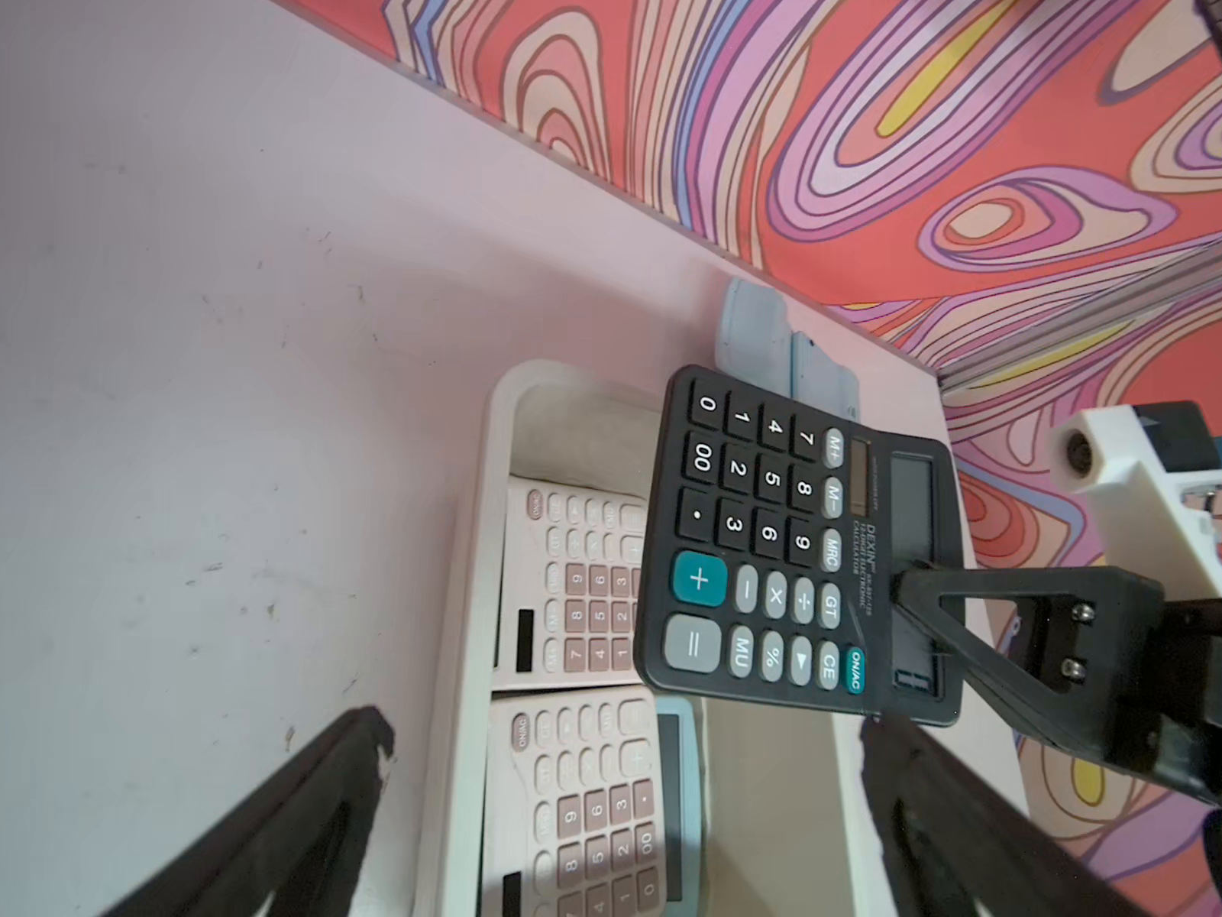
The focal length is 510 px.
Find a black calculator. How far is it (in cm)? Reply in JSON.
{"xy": [796, 504], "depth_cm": 21.9}
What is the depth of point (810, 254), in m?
0.65
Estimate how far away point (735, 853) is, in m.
0.32
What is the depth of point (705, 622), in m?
0.19
